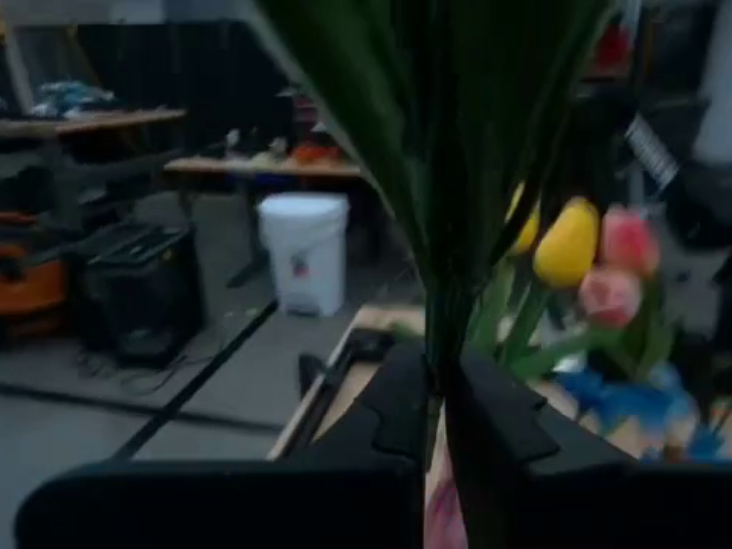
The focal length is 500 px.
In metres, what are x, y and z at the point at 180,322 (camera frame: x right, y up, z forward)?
(-0.882, -0.231, 2.417)

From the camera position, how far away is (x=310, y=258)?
106.13 inches

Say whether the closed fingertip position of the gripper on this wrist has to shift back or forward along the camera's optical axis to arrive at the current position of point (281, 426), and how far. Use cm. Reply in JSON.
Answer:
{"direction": "forward", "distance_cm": 177.8}

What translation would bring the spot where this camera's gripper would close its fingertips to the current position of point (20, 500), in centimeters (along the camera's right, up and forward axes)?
(-110.5, -69.6, 150.4)

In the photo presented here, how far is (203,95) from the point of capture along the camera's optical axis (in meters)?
3.895

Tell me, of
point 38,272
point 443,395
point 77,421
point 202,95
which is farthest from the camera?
point 202,95

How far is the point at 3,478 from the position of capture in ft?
5.603

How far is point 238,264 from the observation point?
3.425m

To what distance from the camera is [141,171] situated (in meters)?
3.407

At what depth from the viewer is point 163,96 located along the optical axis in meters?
4.066

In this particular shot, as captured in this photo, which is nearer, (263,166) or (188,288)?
(188,288)

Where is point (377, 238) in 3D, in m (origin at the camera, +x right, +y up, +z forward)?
(0.083, 0.244, 3.396)

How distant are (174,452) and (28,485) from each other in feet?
1.470

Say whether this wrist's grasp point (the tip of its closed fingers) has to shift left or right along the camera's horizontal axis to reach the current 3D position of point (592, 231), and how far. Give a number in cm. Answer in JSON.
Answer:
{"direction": "right", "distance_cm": 11.9}

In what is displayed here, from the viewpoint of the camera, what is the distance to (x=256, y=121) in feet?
11.977

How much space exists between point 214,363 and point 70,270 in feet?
2.548

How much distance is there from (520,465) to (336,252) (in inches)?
107.31

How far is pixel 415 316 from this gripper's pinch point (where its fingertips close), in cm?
75.4

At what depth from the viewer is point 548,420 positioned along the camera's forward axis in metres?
0.067

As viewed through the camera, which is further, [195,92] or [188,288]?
[195,92]

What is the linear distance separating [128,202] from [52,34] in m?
1.915

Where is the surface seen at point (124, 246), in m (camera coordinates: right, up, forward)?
(-1.088, 0.127, 2.299)

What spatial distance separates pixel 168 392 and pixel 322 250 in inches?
41.04

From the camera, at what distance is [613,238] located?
289 millimetres

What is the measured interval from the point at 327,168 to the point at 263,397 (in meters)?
1.359

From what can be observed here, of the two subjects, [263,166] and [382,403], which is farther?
[263,166]

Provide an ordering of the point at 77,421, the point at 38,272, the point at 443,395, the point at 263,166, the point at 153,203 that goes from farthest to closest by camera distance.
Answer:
the point at 153,203 > the point at 263,166 > the point at 38,272 > the point at 77,421 > the point at 443,395
